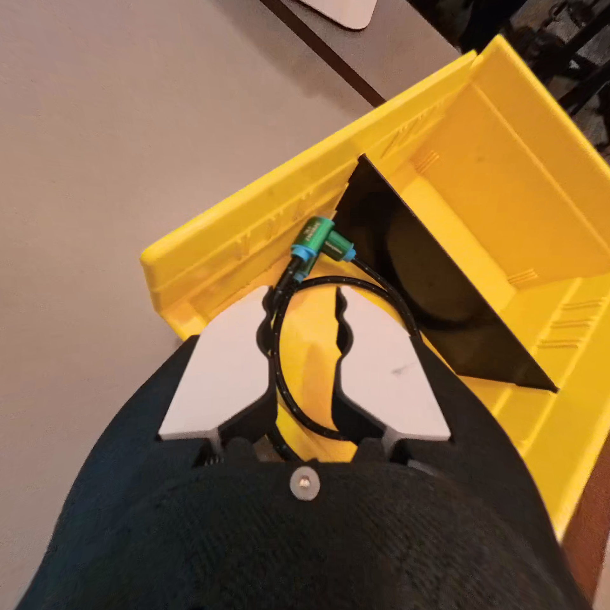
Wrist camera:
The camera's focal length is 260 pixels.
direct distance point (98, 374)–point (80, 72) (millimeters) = 238
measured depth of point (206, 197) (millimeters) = 212
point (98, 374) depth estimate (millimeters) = 170
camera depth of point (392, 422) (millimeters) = 65
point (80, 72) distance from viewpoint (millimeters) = 205
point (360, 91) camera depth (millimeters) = 279
